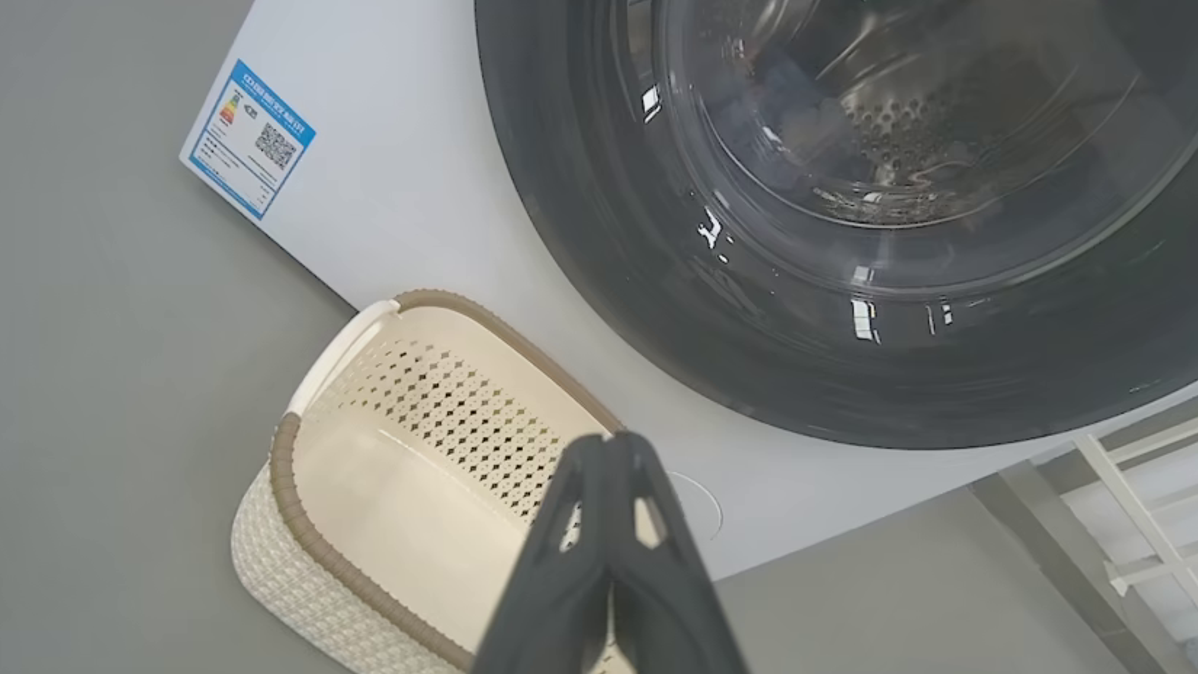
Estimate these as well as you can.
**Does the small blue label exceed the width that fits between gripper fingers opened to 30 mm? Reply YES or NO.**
YES

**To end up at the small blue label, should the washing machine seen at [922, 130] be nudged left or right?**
left

